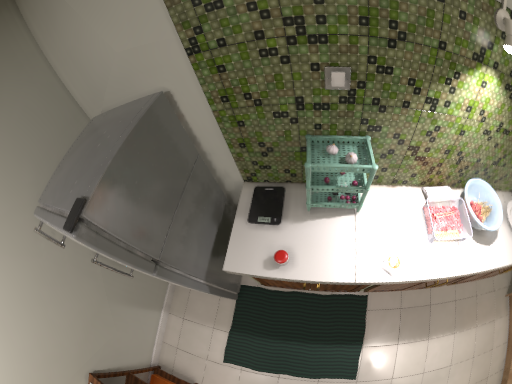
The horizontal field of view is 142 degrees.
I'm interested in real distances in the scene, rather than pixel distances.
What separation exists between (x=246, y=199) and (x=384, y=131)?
75.1 cm

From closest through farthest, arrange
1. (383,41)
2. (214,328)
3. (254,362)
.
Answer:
(383,41) < (254,362) < (214,328)

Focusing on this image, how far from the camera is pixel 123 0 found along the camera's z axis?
365 mm

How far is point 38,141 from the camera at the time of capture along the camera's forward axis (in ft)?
1.910

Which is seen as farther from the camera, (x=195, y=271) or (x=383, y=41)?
(x=195, y=271)

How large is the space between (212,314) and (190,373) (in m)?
0.622

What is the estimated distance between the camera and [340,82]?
21.83 inches

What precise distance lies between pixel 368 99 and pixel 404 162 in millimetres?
404

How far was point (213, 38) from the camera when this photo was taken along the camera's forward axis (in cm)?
50.8

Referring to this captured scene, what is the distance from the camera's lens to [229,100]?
71.6 centimetres

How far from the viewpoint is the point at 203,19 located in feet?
1.481

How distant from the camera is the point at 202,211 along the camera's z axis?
1.014 metres

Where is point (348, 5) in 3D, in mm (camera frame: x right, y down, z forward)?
(246, -496, 348)

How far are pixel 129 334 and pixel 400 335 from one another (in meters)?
2.085

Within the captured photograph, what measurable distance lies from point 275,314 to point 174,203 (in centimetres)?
119.9

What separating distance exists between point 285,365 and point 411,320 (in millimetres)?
1057

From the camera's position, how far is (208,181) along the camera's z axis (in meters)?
1.066

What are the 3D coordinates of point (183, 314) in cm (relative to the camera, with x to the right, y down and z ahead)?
(-64.9, 109.6, 154.3)

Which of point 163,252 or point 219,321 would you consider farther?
point 219,321

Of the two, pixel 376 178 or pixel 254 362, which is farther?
pixel 254 362

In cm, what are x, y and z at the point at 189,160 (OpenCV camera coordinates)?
(-30.0, -14.2, 88.9)

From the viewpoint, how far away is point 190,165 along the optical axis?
89.9 centimetres

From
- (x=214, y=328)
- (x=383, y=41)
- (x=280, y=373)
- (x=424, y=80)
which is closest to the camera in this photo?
(x=383, y=41)
